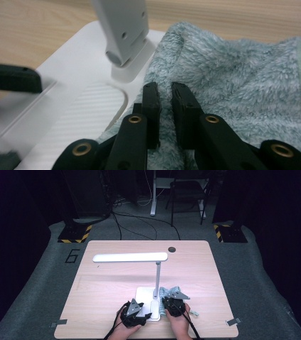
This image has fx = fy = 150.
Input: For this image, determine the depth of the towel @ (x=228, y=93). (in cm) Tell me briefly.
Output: It's about 8.6 cm away.
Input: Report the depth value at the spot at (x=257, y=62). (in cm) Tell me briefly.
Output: The camera is 9.1 cm from the spot at (x=257, y=62).
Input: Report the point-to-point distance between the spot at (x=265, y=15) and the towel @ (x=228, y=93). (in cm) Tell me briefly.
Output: It comes to 14.3 cm.
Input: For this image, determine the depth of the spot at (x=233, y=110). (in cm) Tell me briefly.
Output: 8.1 cm.
